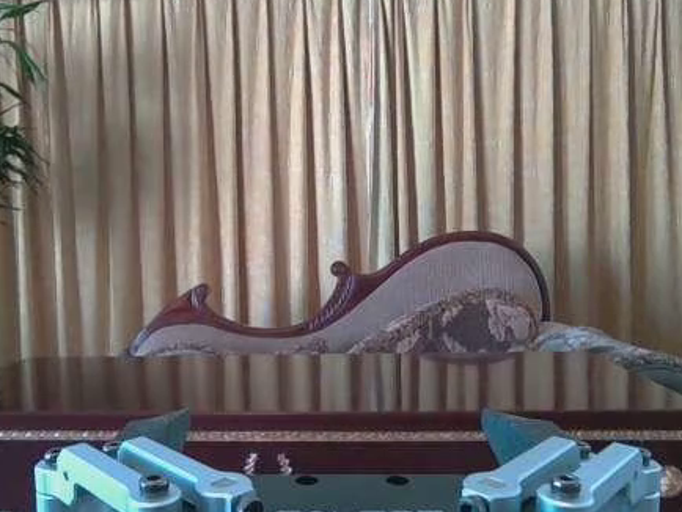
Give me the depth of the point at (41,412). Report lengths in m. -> 0.854 m.
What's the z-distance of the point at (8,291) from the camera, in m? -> 3.006 m.
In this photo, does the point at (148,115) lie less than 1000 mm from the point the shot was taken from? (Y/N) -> N.
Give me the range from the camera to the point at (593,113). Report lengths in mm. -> 3016 mm.
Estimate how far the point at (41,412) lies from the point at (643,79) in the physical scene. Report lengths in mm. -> 3034 mm.
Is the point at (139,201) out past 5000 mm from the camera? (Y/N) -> N.
